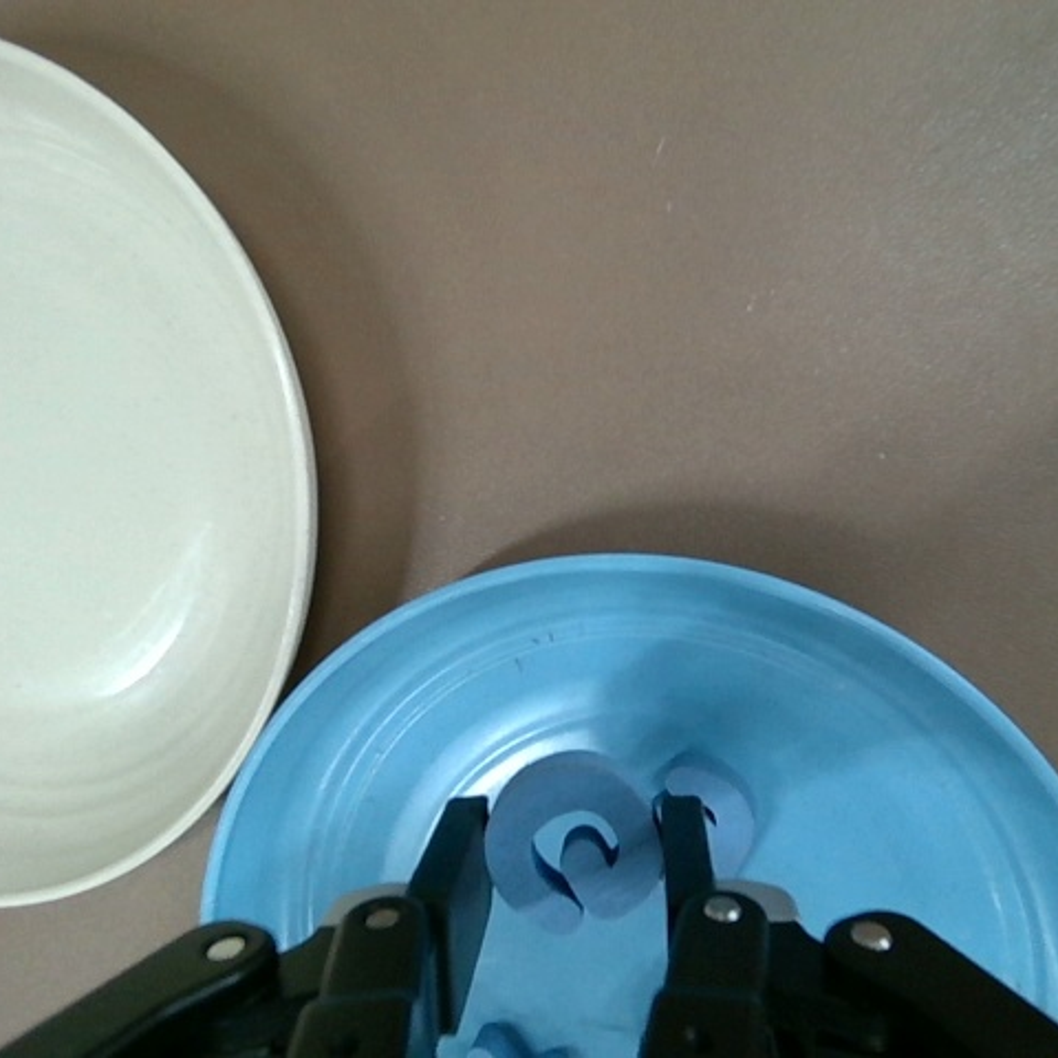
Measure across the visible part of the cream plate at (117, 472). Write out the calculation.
True size ≈ 16.9 cm
Edge pixels: (116, 106), (116, 873)
Size in pixels = 873 − 106 = 767 px
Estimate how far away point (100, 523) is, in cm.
21.5
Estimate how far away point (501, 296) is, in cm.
19.2
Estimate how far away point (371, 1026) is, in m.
0.09
